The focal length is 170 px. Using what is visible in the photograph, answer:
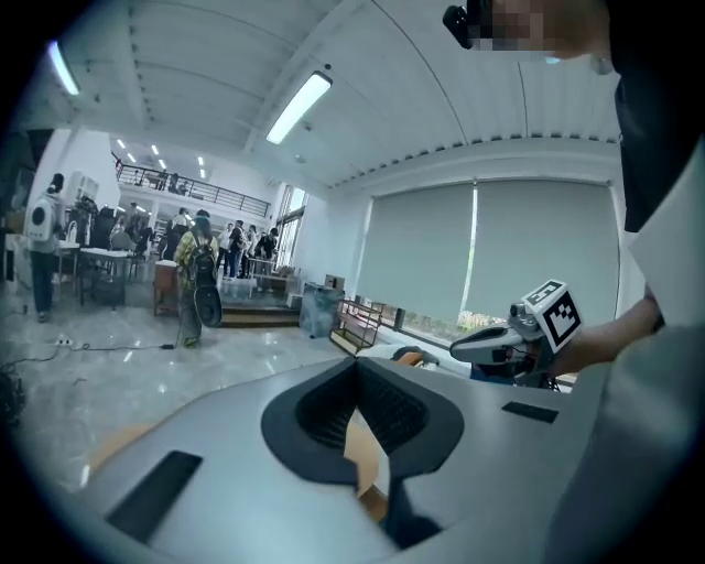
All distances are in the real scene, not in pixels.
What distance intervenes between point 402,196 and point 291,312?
9.718 ft

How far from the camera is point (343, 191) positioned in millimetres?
3276

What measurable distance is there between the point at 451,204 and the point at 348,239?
1.856 meters

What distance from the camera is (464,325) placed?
1886 millimetres

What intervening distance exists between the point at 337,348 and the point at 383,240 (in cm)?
189.5

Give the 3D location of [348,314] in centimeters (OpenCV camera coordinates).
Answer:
(-10.1, 60.1, 279.8)

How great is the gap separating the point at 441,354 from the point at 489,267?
1188 millimetres

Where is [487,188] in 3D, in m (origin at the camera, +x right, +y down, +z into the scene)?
(1.700, -1.159, 1.649)

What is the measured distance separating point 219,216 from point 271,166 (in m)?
4.035

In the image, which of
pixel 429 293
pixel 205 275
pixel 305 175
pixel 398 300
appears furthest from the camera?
pixel 305 175

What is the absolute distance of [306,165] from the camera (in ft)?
9.163

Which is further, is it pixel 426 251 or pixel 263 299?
pixel 263 299

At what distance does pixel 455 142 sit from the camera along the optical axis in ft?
5.263

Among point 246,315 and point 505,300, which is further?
point 246,315

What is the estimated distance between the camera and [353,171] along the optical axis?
9.272ft

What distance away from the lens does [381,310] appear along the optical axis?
238.1cm

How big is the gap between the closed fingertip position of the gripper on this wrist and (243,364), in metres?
2.014

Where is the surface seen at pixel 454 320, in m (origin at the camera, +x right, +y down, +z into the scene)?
(1.250, 0.513, 1.884)

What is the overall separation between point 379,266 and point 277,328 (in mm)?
2051

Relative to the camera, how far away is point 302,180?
3.131m

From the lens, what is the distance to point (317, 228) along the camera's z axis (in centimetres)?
395.1

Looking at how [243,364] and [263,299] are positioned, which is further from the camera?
[263,299]

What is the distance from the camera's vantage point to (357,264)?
307.0 centimetres

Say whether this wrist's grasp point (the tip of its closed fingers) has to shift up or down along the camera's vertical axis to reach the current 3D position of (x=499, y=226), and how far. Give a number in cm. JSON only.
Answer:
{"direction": "up", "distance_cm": 68.3}

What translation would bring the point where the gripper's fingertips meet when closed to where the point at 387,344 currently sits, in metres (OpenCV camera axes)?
(0.447, 0.856, 2.109)

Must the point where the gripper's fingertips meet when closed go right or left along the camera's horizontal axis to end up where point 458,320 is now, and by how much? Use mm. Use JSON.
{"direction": "right", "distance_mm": 1288}

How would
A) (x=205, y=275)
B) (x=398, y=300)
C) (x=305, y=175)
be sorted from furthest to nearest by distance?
(x=305, y=175) > (x=398, y=300) > (x=205, y=275)
